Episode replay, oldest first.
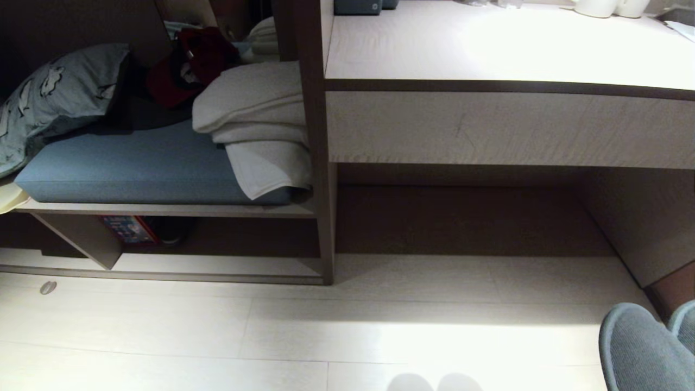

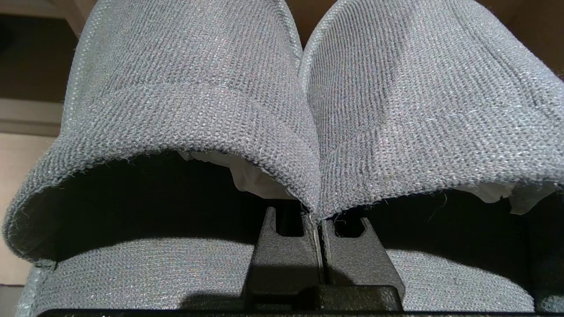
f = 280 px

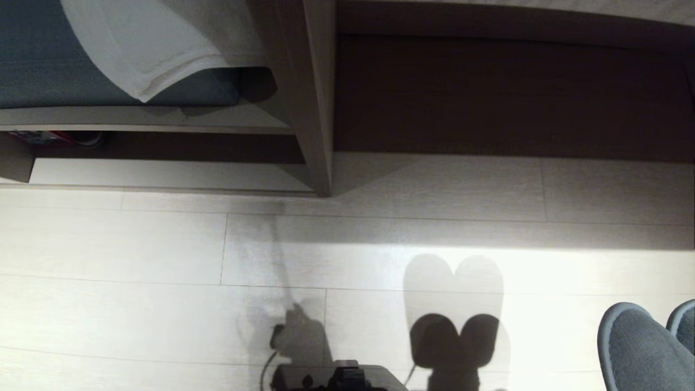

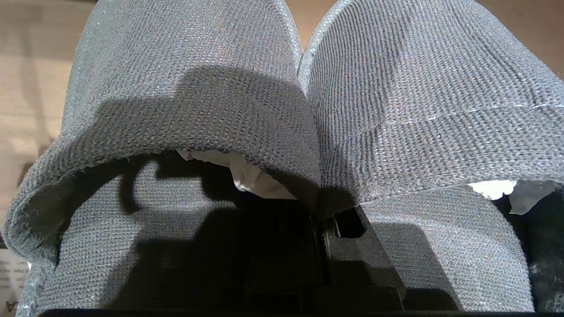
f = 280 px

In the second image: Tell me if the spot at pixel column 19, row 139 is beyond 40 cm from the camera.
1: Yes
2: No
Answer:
1
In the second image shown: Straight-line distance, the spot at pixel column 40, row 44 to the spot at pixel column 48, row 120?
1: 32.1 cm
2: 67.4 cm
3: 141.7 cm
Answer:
1
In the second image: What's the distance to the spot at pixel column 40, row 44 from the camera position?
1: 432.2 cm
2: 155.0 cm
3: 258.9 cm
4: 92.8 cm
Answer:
4
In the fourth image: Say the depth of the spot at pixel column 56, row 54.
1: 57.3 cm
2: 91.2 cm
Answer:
1
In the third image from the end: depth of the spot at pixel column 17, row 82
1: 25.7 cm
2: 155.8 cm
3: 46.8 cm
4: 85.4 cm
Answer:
4
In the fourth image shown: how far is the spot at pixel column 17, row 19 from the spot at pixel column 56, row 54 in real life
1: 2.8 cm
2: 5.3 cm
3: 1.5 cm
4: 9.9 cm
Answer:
4
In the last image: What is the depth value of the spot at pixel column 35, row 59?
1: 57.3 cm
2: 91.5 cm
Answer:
1
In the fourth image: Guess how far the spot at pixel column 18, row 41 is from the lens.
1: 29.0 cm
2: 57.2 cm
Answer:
2
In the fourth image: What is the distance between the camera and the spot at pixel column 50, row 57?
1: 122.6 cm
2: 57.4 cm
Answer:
2
